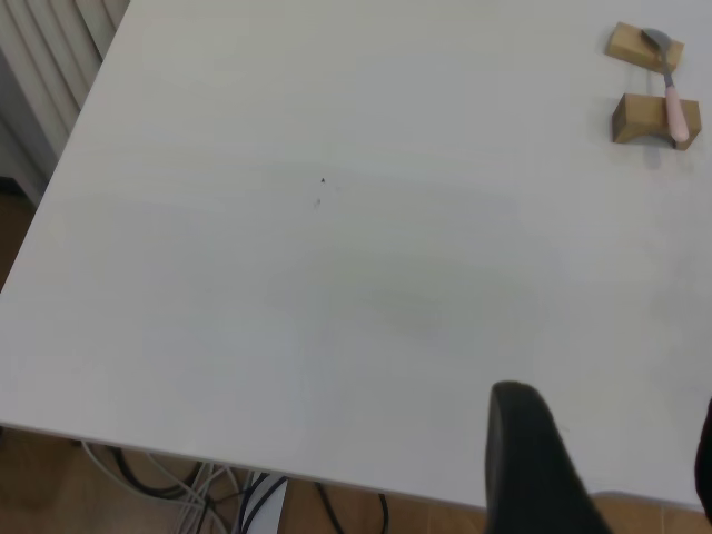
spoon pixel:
673,105
